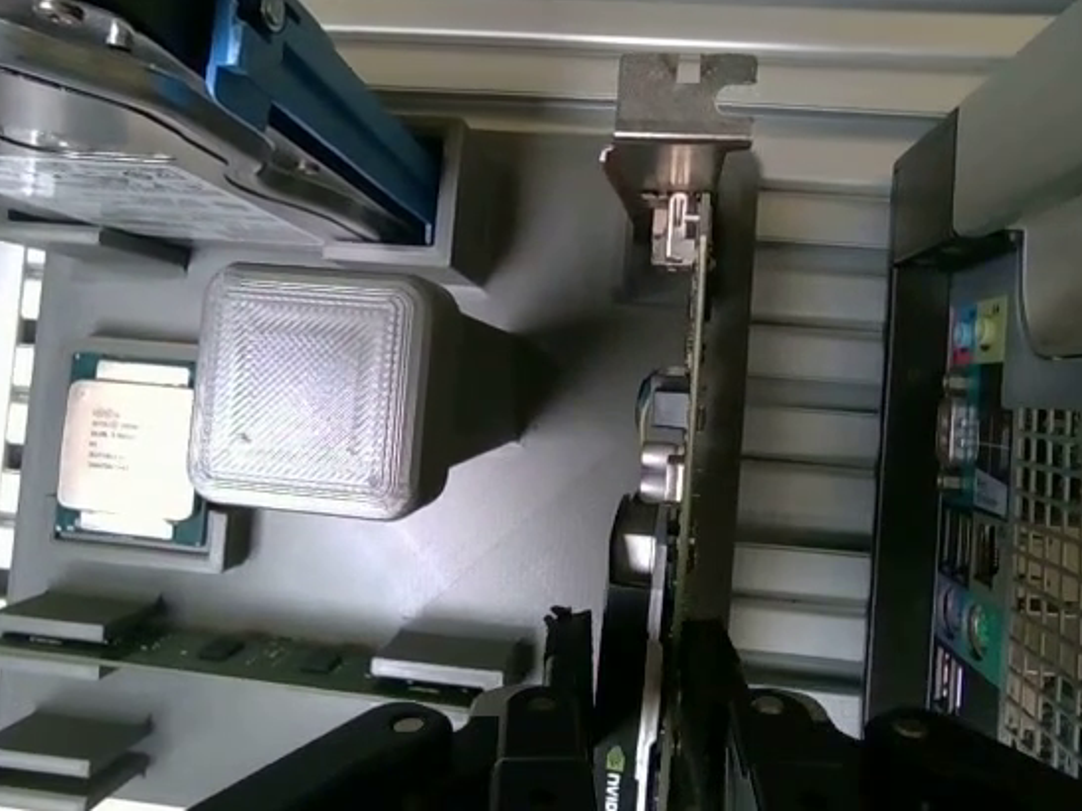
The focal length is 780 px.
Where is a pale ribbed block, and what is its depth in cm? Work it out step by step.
Pixel: (319, 384)
Edges: (351, 516), (376, 272)
Apparent size = sqrt((376 - 351)^2 + (516 - 272)^2) = 245 px
Physical size ≈ 2.8 cm
Distance = focal length * physical size / apparent size = 780 * 2.8 / 245 = 8.9 cm
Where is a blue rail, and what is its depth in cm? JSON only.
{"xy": [319, 82], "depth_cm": 12.5}
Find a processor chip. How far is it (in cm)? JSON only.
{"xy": [129, 444], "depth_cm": 22.4}
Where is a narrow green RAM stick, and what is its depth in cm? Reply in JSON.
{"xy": [240, 659], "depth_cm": 21.6}
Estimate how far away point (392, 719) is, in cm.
9.2
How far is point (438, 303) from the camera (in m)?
0.092
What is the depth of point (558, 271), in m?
0.229
